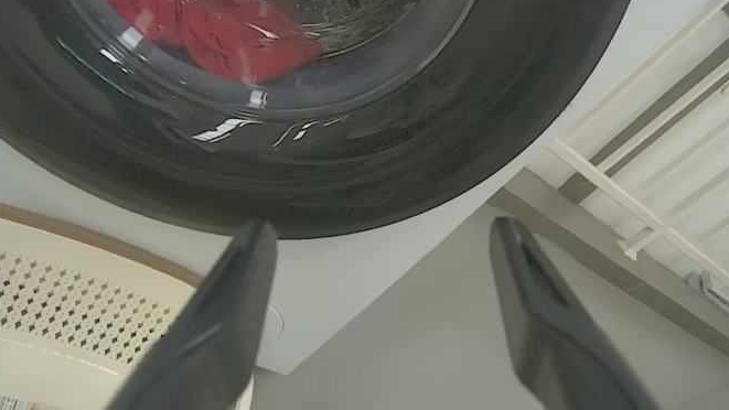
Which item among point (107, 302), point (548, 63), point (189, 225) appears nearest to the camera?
point (548, 63)

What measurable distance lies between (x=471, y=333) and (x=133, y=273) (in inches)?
28.89

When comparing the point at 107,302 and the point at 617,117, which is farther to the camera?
the point at 617,117

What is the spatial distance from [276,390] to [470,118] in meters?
0.471

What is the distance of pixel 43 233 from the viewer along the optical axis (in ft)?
1.618

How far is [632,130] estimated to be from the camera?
1.804 meters

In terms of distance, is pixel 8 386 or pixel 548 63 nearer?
pixel 548 63

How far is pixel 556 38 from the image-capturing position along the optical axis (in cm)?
36.2

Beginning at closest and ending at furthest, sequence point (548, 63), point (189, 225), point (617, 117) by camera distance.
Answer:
1. point (548, 63)
2. point (189, 225)
3. point (617, 117)

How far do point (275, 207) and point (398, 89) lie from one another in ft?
0.451

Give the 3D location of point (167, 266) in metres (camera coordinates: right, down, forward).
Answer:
(-0.193, 0.060, 0.544)

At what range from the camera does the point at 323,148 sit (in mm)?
437

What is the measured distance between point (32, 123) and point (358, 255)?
0.304 metres

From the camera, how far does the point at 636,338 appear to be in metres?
1.677

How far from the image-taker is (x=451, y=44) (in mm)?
384

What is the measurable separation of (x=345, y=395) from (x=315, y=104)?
484 mm

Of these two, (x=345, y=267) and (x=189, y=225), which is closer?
(x=189, y=225)

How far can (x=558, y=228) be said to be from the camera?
5.536 feet

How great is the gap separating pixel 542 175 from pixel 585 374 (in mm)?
1924

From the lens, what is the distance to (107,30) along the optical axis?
408 millimetres

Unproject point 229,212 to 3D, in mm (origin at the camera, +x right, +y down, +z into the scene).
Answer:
(-108, 6, 443)

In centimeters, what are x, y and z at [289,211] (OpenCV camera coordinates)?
(-6.0, 0.5, 44.6)

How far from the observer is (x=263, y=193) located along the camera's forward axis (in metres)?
0.439
